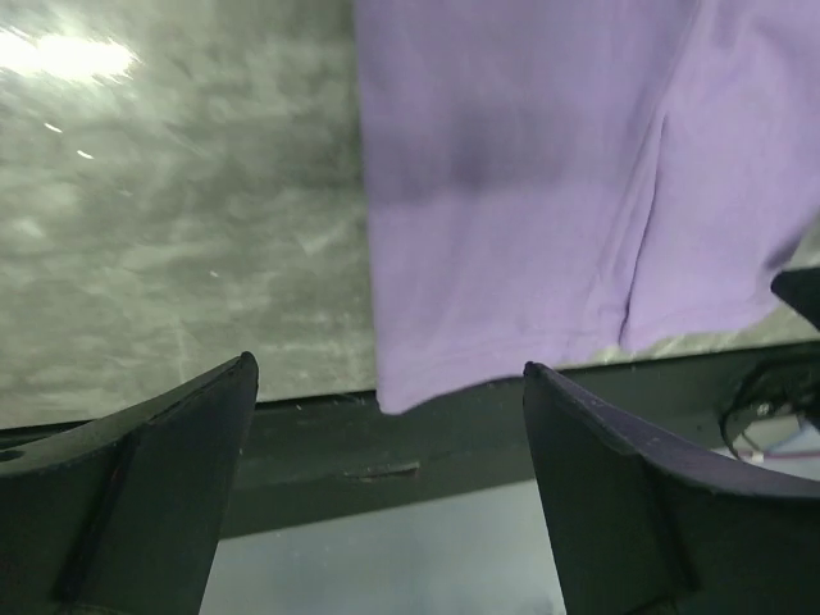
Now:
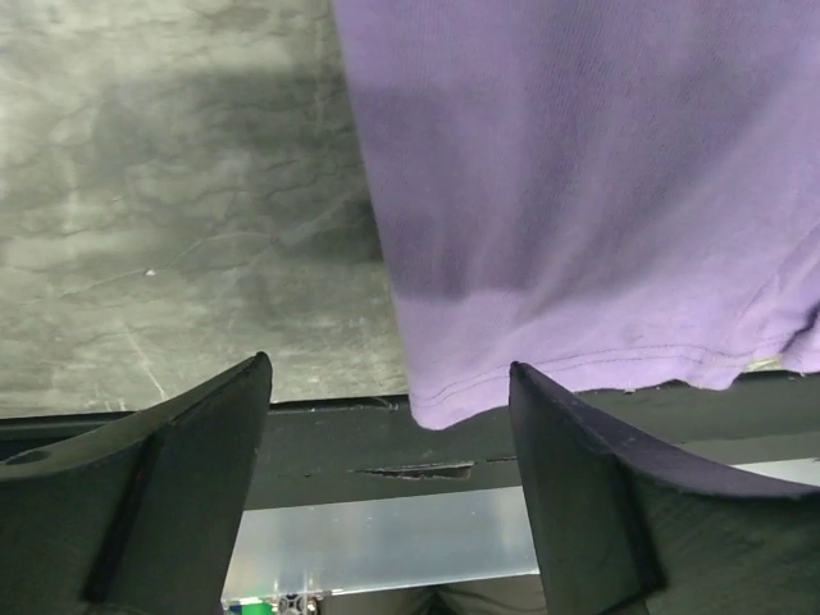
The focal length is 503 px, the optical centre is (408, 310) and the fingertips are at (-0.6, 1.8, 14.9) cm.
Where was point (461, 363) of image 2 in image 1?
[415, 347]
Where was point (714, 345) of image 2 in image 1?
[574, 328]
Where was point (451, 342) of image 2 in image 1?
[409, 326]
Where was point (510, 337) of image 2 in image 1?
[445, 325]
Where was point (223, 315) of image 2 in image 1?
[252, 311]
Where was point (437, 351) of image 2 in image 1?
[399, 334]
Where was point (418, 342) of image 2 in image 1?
[387, 324]
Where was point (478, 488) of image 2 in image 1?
[423, 499]
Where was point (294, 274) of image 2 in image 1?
[307, 276]
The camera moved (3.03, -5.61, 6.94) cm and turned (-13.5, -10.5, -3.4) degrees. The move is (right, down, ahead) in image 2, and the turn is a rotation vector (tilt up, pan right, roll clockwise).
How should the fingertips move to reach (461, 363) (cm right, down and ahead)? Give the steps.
Same point in image 1: (415, 347)
Lens distortion: small
With the camera's turn undone = (415, 347) rotated by (13.5, 10.5, 3.4) degrees = (511, 230)
Parallax in y = 230 - 363 = -133 px
Pixels from centre = 230 - 310 = -80 px
Depth = (focal length * move down - pixels from centre * move ahead) / parallax = (503 * (-5.61) - (-80) * 6.94) / (-133) = (-2821.83 - (-555.2)) / (-133) = -2266.63 / (-133) = 17.0 cm
Right of the camera = (x - centre x) * depth / focal length = (461 - 408) * 17.0 / 503 = 1.8 cm
Down from the camera = (y - centre y) * depth / focal length = (363 - 310) * 17.0 / 503 = 1.8 cm
From the fingertips = (right, down, depth) - fingertips = (1.8, 1.8, 17.0) - (-0.6, 1.8, 14.9) = (2.4, 0.0, 2.1) cm
Between the fingers? maybe
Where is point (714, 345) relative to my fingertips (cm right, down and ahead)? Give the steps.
Same point in image 1: (574, 328)
Lens distortion: small
With the camera's turn undone = (574, 328) rotated by (13.5, 10.5, 3.4) degrees = (691, 218)
Parallax in y = 218 - 345 = -127 px
Pixels from centre = 218 - 310 = -92 px
Depth = (focal length * move down - pixels from centre * move ahead) / parallax = (503 * (-5.61) - (-92) * 6.94) / (-127) = (-2821.83 - (-638.48)) / (-127) = -2183.35 / (-127) = 17.2 cm
Right of the camera = (x - centre x) * depth / focal length = (714 - 408) * 17.2 / 503 = 10.5 cm
Down from the camera = (y - centre y) * depth / focal length = (345 - 310) * 17.2 / 503 = 1.2 cm
From the fingertips = (right, down, depth) - fingertips = (10.5, 1.2, 17.2) - (-0.6, 1.8, 14.9) = (11.1, -0.6, 2.3) cm
Between the fingers? no
